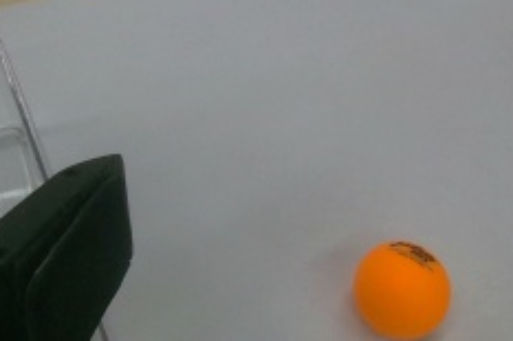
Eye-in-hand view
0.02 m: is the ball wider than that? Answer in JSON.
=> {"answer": true}
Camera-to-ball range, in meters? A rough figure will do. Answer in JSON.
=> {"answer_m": 0.19}
